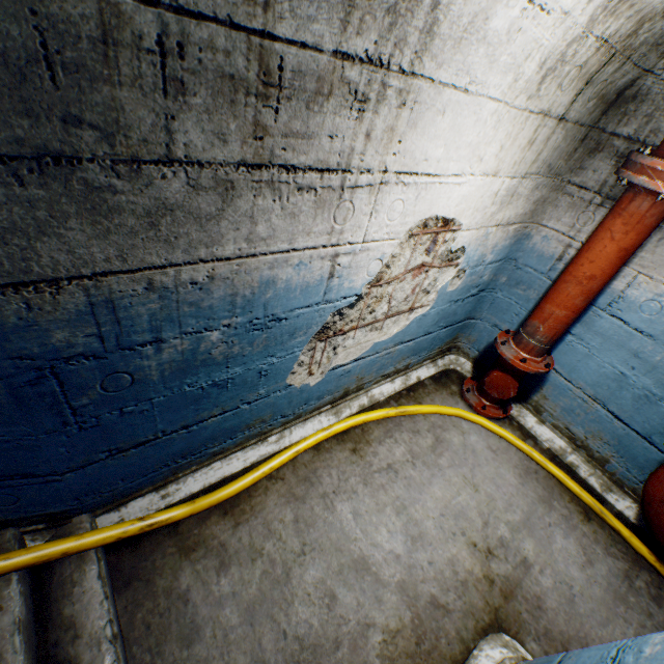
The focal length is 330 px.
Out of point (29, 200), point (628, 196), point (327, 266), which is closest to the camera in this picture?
point (29, 200)

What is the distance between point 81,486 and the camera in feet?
5.20

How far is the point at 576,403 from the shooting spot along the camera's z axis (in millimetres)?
2809

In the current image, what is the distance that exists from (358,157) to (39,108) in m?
0.96

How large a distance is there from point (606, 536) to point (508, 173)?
2.73 meters

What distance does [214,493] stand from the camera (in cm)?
206

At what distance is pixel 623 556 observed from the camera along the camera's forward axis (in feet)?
7.91

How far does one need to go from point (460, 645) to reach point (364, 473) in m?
1.03

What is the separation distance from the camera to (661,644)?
3.38 feet

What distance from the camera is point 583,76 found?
5.67 ft

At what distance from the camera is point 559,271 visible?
2674mm

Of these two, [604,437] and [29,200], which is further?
[604,437]

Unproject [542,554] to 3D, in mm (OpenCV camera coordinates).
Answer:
(1450, 1536, 2291)

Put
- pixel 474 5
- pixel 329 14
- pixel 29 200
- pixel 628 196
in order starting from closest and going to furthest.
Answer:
pixel 29 200, pixel 329 14, pixel 474 5, pixel 628 196

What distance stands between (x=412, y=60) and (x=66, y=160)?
112 cm

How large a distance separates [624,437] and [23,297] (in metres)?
3.69

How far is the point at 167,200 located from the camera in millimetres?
1008

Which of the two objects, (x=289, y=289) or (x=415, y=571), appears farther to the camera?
(x=415, y=571)

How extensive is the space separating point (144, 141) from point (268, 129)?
362 mm

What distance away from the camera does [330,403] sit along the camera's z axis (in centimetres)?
262

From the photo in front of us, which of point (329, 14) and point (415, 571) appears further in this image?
point (415, 571)

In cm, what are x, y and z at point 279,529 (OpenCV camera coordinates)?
(-32, 122, 205)

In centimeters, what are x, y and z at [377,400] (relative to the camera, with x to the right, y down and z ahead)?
(40, 61, 295)
